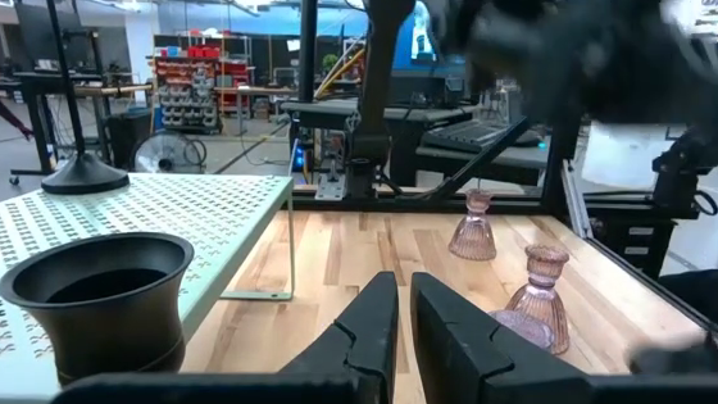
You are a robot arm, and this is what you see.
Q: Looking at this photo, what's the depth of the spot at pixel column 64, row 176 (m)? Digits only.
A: 0.374
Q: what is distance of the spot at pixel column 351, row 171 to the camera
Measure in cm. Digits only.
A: 74.5
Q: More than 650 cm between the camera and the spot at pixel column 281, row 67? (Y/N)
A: N
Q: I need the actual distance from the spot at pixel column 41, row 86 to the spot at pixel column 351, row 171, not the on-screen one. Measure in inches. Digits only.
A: 124.2
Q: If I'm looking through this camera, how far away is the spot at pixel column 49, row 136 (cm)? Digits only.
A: 313.4
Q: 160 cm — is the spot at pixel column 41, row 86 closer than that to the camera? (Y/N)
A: N
